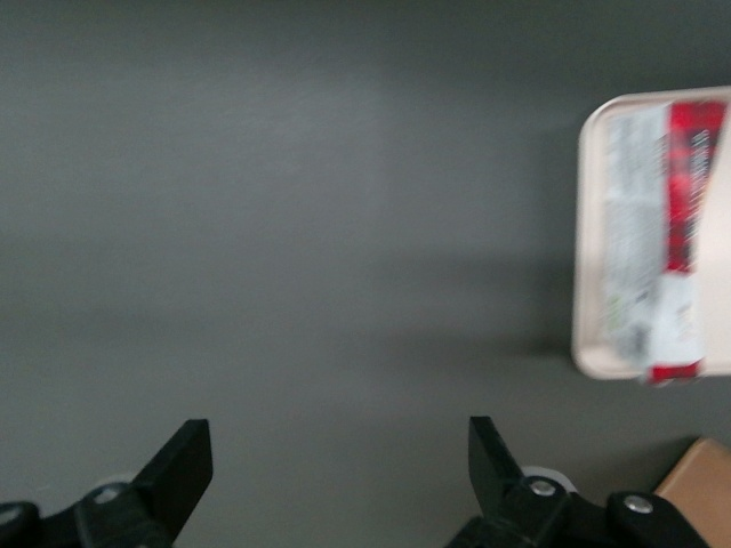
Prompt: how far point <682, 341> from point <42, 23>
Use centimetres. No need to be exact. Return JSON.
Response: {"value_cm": 62}

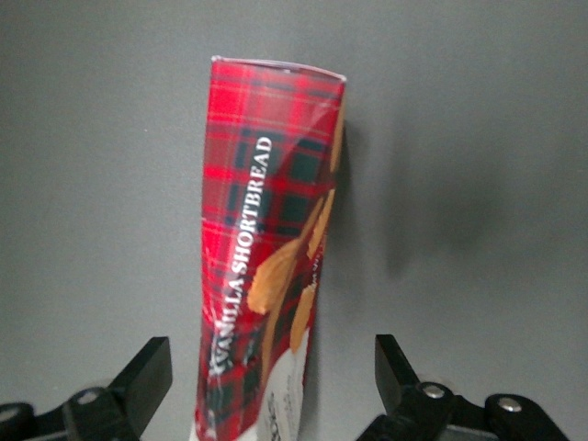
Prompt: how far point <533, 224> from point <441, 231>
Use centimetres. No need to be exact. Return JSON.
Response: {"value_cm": 5}

